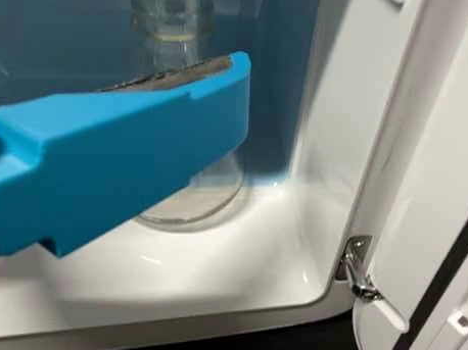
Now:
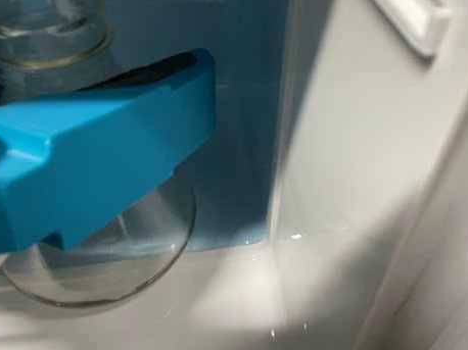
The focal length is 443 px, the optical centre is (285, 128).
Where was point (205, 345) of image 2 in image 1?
[249, 247]
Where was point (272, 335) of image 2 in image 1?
[293, 243]
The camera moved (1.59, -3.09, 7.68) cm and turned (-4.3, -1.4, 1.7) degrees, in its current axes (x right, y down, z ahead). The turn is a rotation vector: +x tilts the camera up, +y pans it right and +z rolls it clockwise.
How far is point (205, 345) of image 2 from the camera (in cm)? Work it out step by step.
In image 1: (249, 247)
Lens distortion: small
Without the rotation = (249, 247) rotated by (4.3, 1.4, -1.7) degrees = (263, 213)
Disparity in y = 213 - 345 = -132 px
Pixels from centre = 213 - 128 = 85 px
Depth = (focal length × move down - pixels from centre × move ahead) / disparity = (443 × (-3.09) - 85 × 7.68) / (-132) = (-1368.87 - 652.8) / (-132) = -2021.67 / (-132) = 15.3 cm
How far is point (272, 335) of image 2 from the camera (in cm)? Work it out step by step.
In image 1: (293, 243)
Lens distortion: small
Without the rotation = (293, 243) rotated by (4.3, 1.4, -1.7) degrees = (306, 208)
Disparity in y = 208 - 335 = -127 px
Pixels from centre = 208 - 128 = 80 px
Depth = (focal length × move down - pixels from centre × move ahead) / disparity = (443 × (-3.09) - 80 × 7.68) / (-127) = (-1368.87 - 614.4) / (-127) = -1983.27 / (-127) = 15.6 cm
